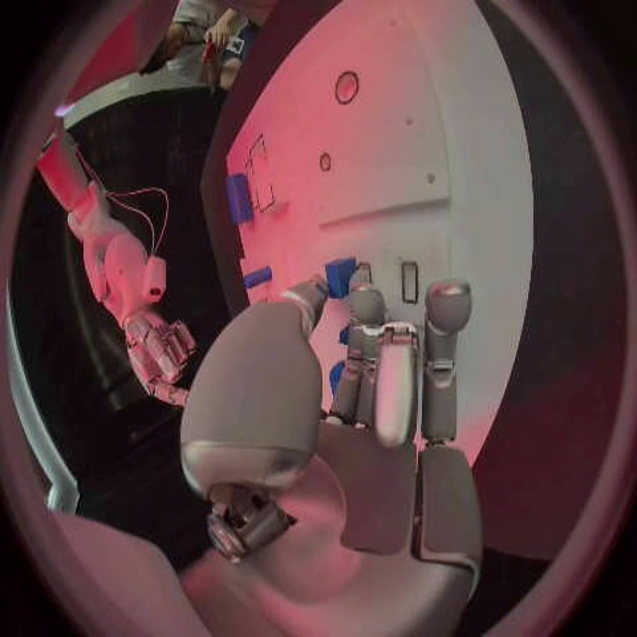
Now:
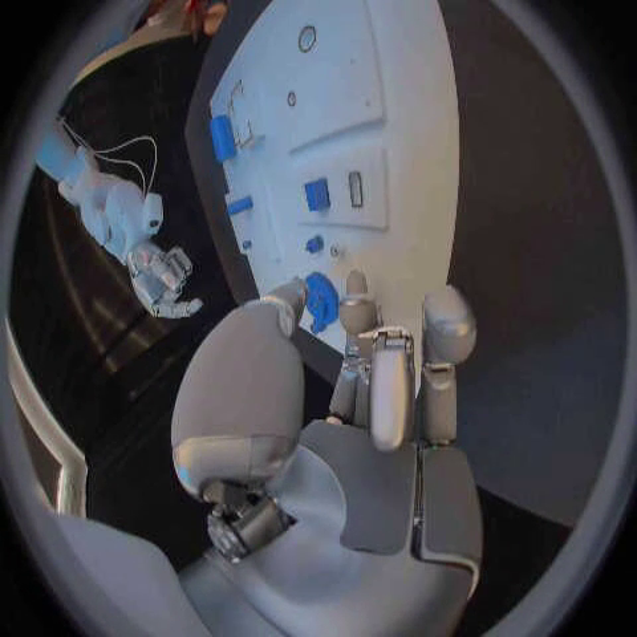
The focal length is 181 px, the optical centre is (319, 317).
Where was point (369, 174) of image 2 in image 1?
[427, 266]
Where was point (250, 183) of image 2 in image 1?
[270, 255]
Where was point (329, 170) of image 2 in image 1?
[374, 254]
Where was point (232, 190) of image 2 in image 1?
[249, 260]
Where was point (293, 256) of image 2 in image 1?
[319, 343]
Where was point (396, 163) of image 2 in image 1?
[460, 253]
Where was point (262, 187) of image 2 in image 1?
[283, 262]
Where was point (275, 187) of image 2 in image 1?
[300, 264]
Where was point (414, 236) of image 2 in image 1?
[475, 338]
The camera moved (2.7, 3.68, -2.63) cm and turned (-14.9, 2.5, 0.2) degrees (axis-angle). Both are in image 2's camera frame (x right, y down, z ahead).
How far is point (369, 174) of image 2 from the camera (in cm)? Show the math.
Same point in image 1: (427, 266)
Lens distortion: too large to triangulate
Estimated depth ≈ 12.2 cm
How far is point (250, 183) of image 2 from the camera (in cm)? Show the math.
Same point in image 1: (270, 255)
Lens distortion: too large to triangulate
Estimated depth ≈ 24.2 cm
